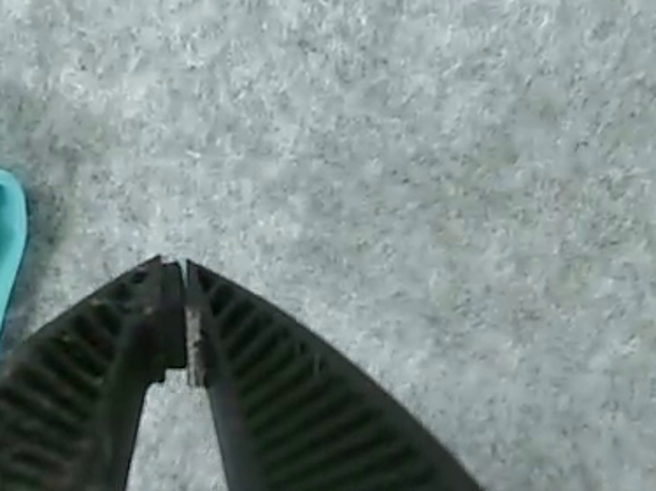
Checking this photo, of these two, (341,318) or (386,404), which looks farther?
(341,318)

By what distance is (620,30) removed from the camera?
0.556 ft

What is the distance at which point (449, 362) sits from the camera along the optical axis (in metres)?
0.180

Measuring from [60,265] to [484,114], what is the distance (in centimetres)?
9.2

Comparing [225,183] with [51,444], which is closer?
[51,444]

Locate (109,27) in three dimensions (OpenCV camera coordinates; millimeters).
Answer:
(-42, -42, 147)

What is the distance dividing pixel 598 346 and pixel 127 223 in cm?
10.7

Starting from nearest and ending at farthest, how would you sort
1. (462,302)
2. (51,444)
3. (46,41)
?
(51,444), (46,41), (462,302)

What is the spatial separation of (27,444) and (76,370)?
0.57 inches

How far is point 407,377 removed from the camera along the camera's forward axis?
17.9 centimetres

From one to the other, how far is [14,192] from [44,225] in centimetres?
1.6

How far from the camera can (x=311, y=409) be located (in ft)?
0.329

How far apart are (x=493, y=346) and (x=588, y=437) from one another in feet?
0.105

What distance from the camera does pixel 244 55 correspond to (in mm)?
154

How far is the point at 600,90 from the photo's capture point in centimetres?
17.2

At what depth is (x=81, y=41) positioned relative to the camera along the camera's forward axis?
14.7 cm

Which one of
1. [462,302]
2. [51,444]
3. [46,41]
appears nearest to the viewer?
[51,444]

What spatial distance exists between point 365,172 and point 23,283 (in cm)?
7.3

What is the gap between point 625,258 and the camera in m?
0.184

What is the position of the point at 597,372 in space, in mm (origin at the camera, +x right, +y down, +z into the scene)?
(59, 28, 189)

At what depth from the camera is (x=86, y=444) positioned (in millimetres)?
91

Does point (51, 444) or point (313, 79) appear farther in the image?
point (313, 79)

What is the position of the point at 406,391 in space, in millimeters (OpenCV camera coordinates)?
(17, 31, 180)
